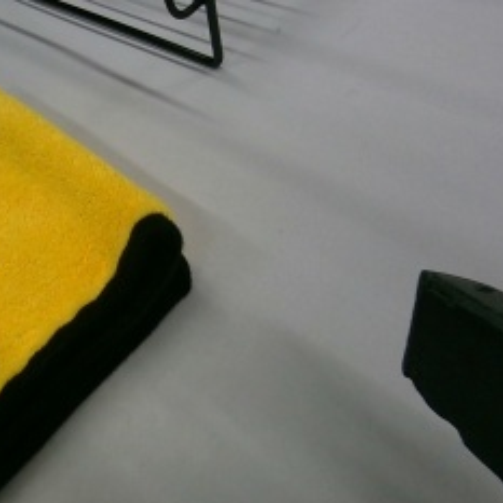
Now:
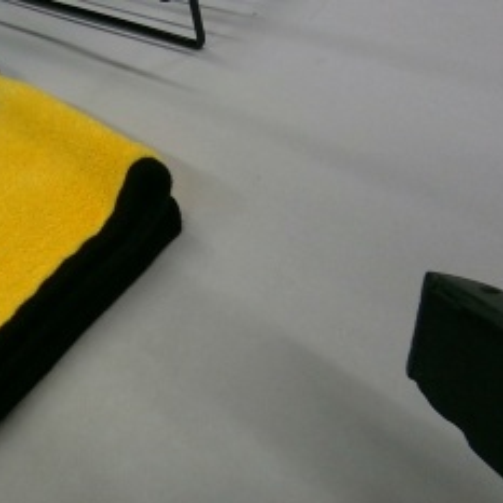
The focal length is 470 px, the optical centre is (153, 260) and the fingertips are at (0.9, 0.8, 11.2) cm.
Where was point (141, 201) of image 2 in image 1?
[147, 263]
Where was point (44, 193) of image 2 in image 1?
[38, 239]
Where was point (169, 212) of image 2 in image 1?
[177, 274]
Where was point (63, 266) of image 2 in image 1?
[58, 335]
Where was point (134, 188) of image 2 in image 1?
[140, 247]
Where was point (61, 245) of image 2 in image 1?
[56, 305]
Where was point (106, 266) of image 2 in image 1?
[104, 339]
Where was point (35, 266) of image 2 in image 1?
[26, 330]
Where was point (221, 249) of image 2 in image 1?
[233, 316]
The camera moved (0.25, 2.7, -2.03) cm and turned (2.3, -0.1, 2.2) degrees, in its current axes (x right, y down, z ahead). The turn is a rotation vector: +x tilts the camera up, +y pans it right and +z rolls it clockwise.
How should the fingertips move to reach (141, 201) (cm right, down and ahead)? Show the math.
Match in image 1: (147, 263)
Lens distortion: small
Corrected for the turn = (147, 263) rotated by (-2.3, 0.1, -2.2) degrees = (148, 282)
Disparity in y = 282 − 201 = 81 px
Pixels from centre = 282 − 260 = 22 px
Depth = (focal length × move down − pixels from centre × move ahead) / disparity = (470 × 2.7 − 22 × (-2.03)) / 81 = (1269 − (-44.66)) / 81 = 1313.66 / 81 = 16.2 cm
Right of the camera = (x − centre x) × depth / focal length = (141 − 153) × 16.2 / 470 = -0.4 cm
Down from the camera = (y − centre y) × depth / focal length = (201 − 260) × 16.2 / 470 = -2.0 cm
From the fingertips = (right, down, depth) − fingertips = (-0.4, -2.0, 16.2) − (0.9, 0.8, 11.2) = (-1.3, -2.8, 5.0) cm
If I closed now, would that point be between the fingertips? no
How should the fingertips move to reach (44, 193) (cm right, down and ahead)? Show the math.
Match in image 1: (38, 239)
Lens distortion: small
Corrected for the turn = (38, 239) rotated by (-2.3, 0.1, -2.2) degrees = (39, 262)
Disparity in y = 262 − 193 = 69 px
Pixels from centre = 262 − 260 = 2 px
Depth = (focal length × move down − pixels from centre × move ahead) / disparity = (470 × 2.7 − 2 × (-2.03)) / 69 = (1269 − (-4.06)) / 69 = 1273.06 / 69 = 18.5 cm
Right of the camera = (x − centre x) × depth / focal length = (44 − 153) × 18.5 / 470 = -4.3 cm
Down from the camera = (y − centre y) × depth / focal length = (193 − 260) × 18.5 / 470 = -2.6 cm
From the fingertips = (right, down, depth) − fingertips = (-4.3, -2.6, 18.5) − (0.9, 0.8, 11.2) = (-5.2, -3.4, 7.3) cm
If I closed now, would that point be between the fingertips? no
